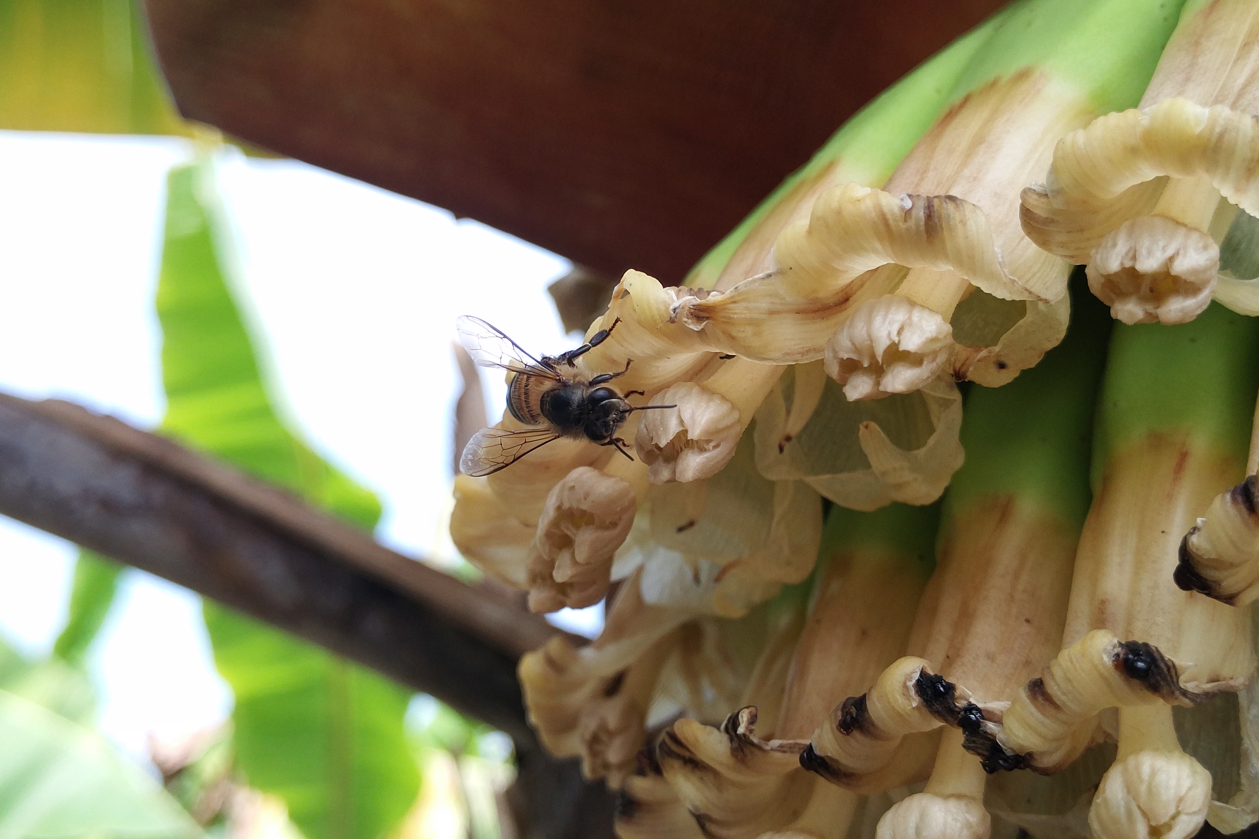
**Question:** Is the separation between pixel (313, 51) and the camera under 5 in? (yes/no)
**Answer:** no

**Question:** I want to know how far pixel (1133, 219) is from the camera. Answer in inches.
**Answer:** 5.9

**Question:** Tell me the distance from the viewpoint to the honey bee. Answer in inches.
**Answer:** 7.5

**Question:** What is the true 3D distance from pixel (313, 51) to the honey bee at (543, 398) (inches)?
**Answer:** 3.2

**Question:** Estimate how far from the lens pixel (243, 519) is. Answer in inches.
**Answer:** 9.9

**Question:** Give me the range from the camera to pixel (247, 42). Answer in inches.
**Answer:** 9.6

